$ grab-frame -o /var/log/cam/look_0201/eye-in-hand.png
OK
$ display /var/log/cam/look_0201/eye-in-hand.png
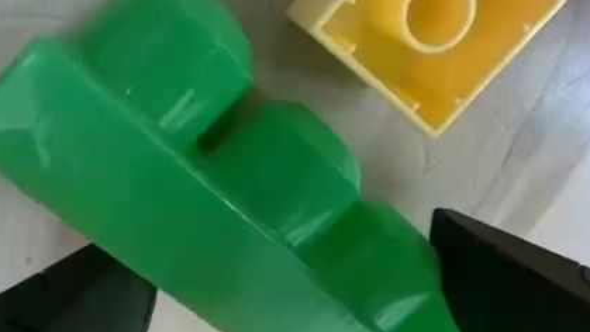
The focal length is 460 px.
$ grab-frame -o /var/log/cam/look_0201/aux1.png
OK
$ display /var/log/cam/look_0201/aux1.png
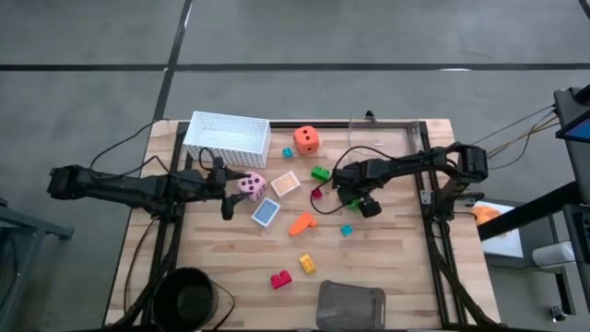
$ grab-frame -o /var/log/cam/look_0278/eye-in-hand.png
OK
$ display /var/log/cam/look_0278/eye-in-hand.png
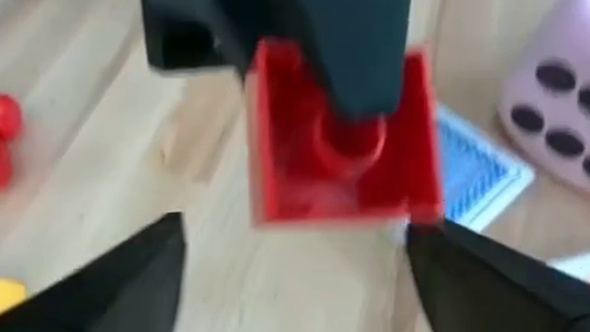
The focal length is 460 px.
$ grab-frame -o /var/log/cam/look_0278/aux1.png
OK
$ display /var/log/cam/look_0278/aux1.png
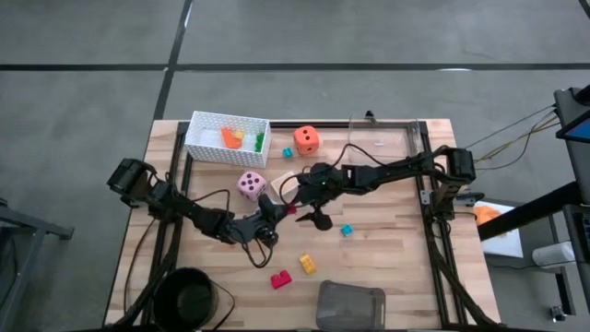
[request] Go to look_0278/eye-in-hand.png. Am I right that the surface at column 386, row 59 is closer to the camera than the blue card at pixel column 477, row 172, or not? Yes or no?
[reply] Yes.
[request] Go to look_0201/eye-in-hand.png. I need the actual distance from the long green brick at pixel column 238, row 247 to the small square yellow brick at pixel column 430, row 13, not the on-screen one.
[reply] Looks like 0.048 metres.
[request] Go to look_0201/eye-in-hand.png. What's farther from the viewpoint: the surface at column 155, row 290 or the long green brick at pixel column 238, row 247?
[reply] The surface at column 155, row 290.
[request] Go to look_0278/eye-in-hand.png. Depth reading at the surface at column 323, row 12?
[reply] Roughly 0.077 metres.
